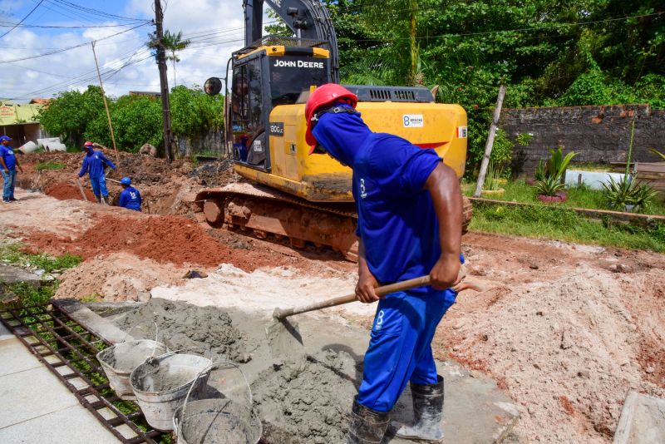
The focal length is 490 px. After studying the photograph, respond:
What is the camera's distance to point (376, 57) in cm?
1515

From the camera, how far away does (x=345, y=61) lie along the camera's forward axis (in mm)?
18672

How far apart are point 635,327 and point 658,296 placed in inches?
29.8

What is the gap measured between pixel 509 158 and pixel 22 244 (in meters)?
10.1

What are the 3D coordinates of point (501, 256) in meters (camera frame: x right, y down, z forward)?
(2.55, 0.52, 7.33)

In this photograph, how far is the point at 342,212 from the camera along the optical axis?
6.92m

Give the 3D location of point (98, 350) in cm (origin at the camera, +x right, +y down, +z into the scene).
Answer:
(-181, 100, 377)

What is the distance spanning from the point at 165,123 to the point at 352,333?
16.1 m

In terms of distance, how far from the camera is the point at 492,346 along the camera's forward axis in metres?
4.20

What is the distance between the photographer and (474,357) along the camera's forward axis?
4.13 meters

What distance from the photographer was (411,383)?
2947 mm

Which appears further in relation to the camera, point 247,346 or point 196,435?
point 247,346

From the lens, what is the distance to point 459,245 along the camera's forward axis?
2215mm

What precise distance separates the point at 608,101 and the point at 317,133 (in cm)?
1250

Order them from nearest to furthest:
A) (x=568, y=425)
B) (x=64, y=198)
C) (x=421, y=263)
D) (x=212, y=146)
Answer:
(x=421, y=263), (x=568, y=425), (x=64, y=198), (x=212, y=146)

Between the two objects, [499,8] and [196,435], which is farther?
[499,8]

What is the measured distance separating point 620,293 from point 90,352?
15.7 ft

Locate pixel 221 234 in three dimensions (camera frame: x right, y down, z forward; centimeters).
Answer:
(-198, 21, 866)

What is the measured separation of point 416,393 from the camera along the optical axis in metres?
2.94

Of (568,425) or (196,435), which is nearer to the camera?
(196,435)

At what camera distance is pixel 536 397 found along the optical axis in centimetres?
353

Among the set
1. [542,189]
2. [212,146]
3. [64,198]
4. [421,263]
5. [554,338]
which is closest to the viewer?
[421,263]

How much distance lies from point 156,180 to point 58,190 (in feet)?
9.87
